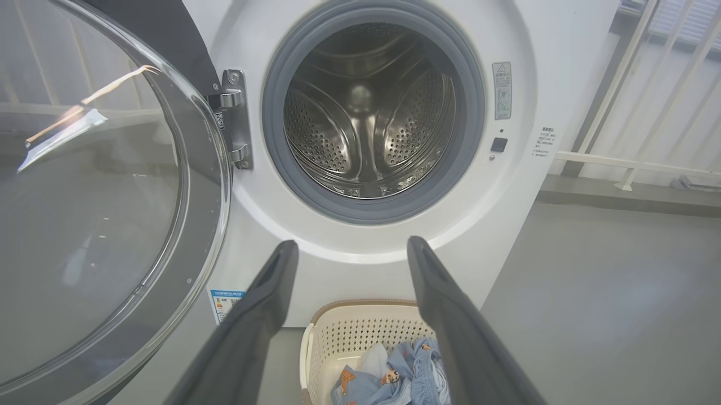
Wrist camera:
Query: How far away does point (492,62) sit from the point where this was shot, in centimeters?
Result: 36.8cm.
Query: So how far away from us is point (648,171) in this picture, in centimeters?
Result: 130.5cm.
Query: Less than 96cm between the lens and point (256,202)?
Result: Yes.
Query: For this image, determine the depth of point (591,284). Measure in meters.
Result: 0.820m.
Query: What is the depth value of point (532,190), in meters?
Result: 0.456m.
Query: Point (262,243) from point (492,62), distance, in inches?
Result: 17.0in.
